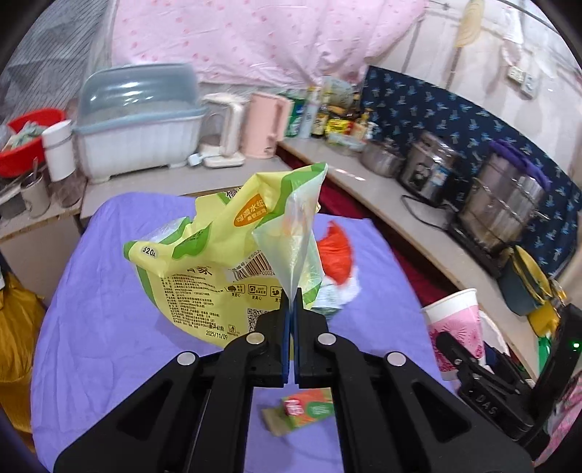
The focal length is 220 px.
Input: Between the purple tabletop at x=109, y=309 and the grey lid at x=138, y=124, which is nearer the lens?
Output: purple tabletop
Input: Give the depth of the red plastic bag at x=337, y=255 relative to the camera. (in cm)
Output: 34.6
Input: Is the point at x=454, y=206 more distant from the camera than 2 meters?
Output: nope
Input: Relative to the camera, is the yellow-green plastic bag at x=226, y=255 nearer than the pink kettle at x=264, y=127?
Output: yep
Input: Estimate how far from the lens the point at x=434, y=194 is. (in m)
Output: 0.749
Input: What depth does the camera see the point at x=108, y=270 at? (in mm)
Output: 260
